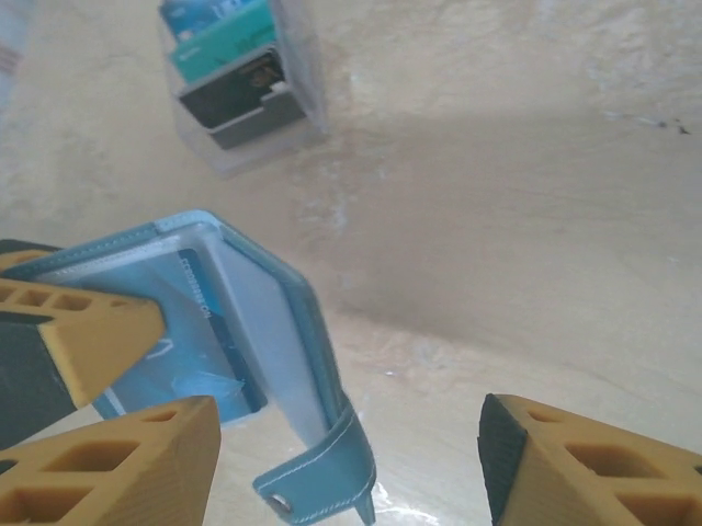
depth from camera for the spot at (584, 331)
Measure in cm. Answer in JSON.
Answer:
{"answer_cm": 23}
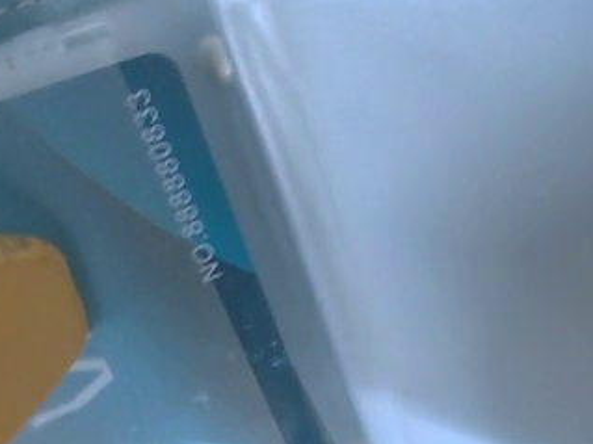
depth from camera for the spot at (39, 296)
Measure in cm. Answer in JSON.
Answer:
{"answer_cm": 9}
